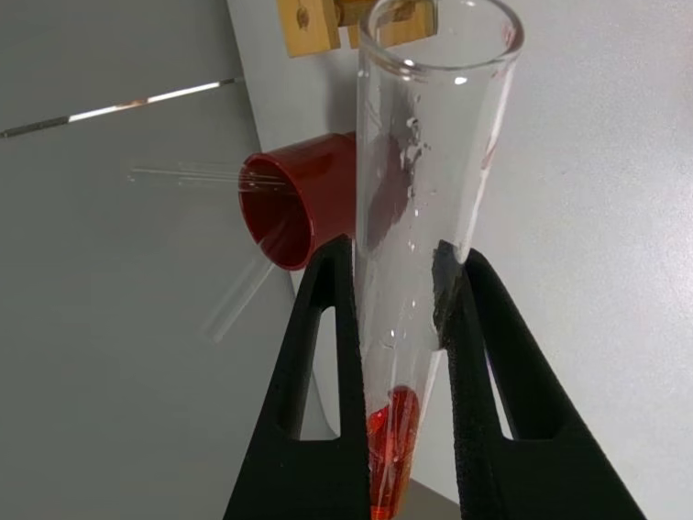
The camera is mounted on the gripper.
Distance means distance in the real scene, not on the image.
Q: How far are the point at <344, 166> and the point at <610, 115> from each other? Answer in a sentence.
A: In the real scene, the point at <344, 166> and the point at <610, 115> are separated by 167 millimetres, point to point.
Q: Calculate the distance from the point at <160, 255> to the point at <135, 167>. Answer in a sentence.
A: The point at <160, 255> and the point at <135, 167> sit about 76 millimetres from each other.
Q: depth from camera for the point at <344, 166>
Answer in a sentence.
A: Relative to the camera, the point at <344, 166> sits at a depth of 396 millimetres.
Q: the depth at the point at <66, 138>? Answer in a sentence.
A: Judging by eye, the point at <66, 138> is 442 millimetres from the camera.
